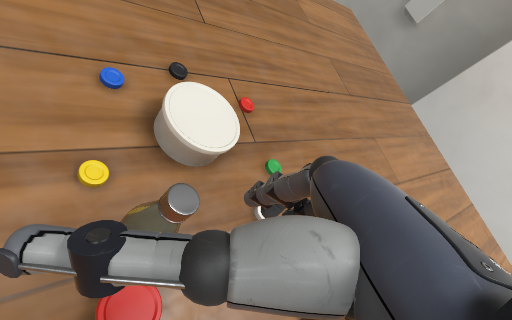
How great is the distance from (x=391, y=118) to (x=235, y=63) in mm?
610

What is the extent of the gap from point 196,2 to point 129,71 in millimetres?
285

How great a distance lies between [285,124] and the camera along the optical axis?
2.048 feet

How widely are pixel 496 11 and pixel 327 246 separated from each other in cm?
233.5

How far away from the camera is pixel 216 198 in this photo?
43.5cm

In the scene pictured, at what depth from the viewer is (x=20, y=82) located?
0.351m

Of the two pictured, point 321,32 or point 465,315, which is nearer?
point 465,315

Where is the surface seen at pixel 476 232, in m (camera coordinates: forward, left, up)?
(0.958, -0.684, -0.225)

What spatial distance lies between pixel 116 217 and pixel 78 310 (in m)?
0.095

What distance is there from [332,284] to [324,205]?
35 millimetres

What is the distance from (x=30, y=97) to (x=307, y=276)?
39.2cm

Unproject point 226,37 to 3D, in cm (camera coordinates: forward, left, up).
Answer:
(65.0, 6.2, 25.8)

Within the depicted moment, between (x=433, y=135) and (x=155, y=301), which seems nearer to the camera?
(x=155, y=301)

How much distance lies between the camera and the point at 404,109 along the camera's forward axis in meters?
1.119

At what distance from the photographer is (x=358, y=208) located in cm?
10.1

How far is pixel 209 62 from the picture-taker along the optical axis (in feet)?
1.884

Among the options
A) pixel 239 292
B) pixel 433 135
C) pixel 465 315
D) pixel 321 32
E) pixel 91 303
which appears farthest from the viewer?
pixel 433 135

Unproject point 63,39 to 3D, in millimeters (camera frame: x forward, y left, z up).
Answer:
(412, 257, 161)

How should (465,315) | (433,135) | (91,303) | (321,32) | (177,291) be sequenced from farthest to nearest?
(433,135), (321,32), (177,291), (91,303), (465,315)

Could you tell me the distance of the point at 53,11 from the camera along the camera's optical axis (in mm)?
424

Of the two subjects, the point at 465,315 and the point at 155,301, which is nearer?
the point at 465,315

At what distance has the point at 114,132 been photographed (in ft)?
1.281

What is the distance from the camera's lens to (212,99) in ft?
1.472
